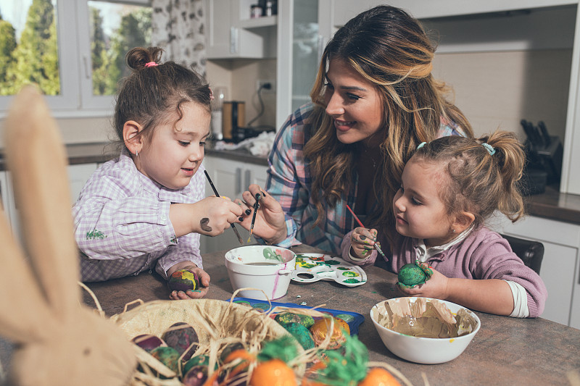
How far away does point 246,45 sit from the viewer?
375 centimetres

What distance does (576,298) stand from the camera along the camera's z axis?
1.92m

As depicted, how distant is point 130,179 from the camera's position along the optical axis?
4.20 ft

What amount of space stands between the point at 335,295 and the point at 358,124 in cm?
63

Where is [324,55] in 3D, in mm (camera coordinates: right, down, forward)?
(110, -440, 1528)

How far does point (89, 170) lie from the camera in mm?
3002

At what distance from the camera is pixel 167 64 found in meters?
1.38

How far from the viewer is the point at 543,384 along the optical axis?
0.74 meters

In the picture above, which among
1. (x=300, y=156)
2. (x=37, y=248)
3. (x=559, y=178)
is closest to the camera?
(x=37, y=248)

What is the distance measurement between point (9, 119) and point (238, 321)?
49 centimetres

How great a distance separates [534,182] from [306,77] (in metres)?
1.69

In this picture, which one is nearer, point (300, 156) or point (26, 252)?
point (26, 252)

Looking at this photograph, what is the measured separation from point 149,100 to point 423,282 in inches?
33.5

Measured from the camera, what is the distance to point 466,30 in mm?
2684

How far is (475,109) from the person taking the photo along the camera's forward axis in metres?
2.73

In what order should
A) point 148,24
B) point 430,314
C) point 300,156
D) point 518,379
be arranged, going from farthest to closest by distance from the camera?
1. point 148,24
2. point 300,156
3. point 430,314
4. point 518,379

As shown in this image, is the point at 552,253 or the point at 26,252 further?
the point at 552,253

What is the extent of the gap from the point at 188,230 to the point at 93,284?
0.25 meters

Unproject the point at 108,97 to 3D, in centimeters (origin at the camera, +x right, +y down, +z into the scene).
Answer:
(-143, -75, 376)

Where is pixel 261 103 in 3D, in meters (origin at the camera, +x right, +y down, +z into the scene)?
(-0.24, -0.77, 4.07)

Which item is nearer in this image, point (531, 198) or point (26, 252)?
point (26, 252)

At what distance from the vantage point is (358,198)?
1685 mm

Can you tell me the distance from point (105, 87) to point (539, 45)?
304 centimetres
